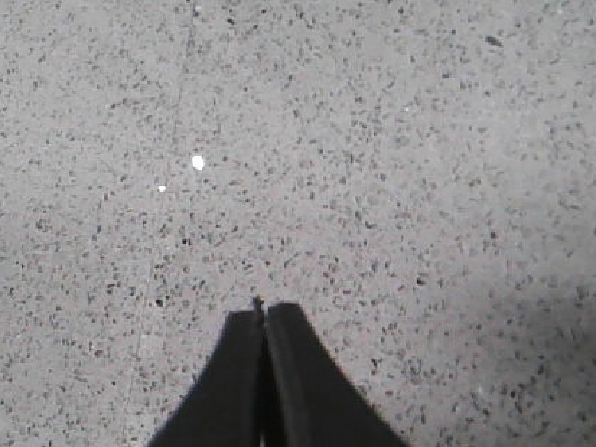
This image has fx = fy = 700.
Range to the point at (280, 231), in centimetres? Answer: 25.6 cm
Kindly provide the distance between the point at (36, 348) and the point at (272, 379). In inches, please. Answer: 8.2 in
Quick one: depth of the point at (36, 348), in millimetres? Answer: 275 mm
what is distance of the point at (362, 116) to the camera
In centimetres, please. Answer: 25.8 cm
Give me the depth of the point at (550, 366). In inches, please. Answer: 8.5 in
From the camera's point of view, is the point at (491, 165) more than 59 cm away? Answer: no
